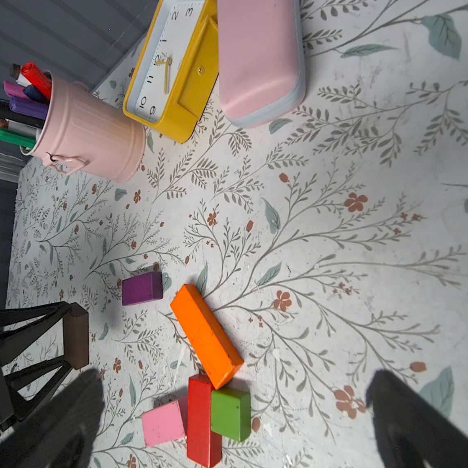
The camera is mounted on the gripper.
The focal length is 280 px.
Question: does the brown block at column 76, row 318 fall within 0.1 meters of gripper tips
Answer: no

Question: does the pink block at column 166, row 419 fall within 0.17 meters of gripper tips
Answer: no

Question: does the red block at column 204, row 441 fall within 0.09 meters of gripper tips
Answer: no

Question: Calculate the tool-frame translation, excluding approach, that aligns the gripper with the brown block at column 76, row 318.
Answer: 0.165 meters left / 0.111 meters down

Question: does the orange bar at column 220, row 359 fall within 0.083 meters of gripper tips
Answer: no

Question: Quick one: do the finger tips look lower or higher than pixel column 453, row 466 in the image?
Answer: higher

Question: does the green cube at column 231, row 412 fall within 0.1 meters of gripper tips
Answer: no

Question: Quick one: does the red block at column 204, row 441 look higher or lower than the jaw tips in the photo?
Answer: lower

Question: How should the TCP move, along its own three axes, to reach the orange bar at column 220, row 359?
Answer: 0.018 meters left / 0.110 meters down / 0.100 meters forward

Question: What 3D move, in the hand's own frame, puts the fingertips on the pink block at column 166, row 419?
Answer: 0.071 meters left / 0.180 meters down / 0.095 meters forward

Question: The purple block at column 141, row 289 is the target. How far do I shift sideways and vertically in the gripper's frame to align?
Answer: 0.114 meters left / 0.111 meters down

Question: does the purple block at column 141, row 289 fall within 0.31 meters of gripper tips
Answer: yes

